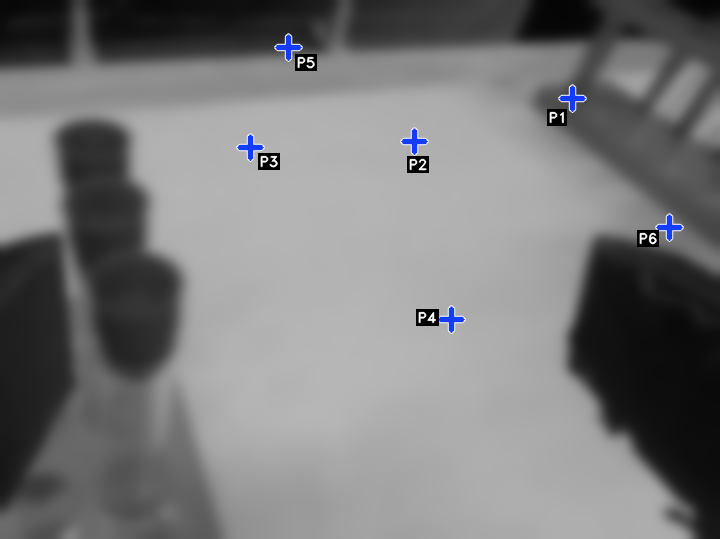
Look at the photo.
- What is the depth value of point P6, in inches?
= 15.1
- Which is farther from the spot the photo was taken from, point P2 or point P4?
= point P2
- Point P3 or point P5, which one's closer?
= point P3
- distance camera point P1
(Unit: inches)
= 17.6
